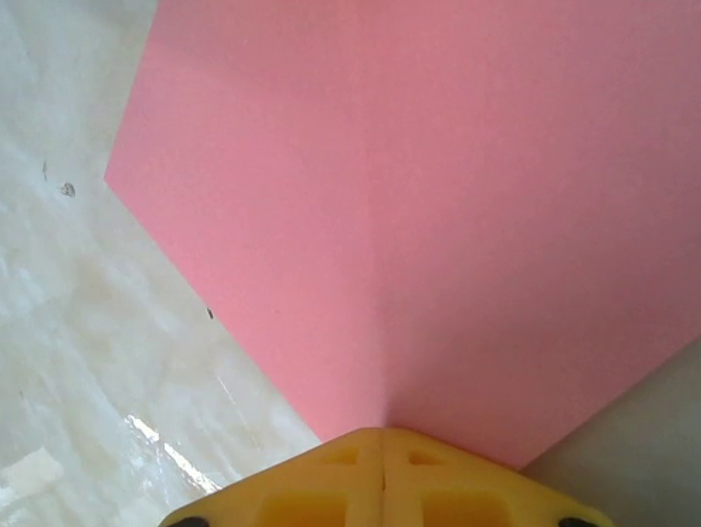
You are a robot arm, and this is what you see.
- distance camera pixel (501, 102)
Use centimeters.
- 6.6 centimeters
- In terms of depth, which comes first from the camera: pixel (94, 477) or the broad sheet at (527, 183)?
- the broad sheet at (527, 183)
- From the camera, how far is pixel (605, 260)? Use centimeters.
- 6.3 centimeters
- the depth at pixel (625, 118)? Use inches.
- 2.3 inches
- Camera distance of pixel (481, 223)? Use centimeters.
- 7.1 centimeters
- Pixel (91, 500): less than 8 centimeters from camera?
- no
